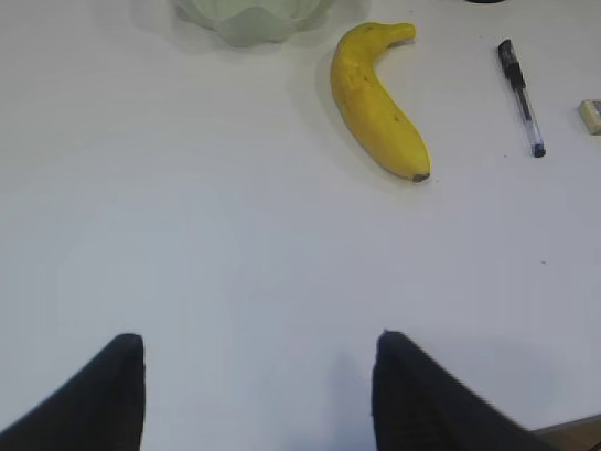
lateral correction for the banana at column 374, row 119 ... Right
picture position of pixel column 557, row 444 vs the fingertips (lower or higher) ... Lower
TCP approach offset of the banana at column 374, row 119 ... 335 millimetres
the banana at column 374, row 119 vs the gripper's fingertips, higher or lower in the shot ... Higher
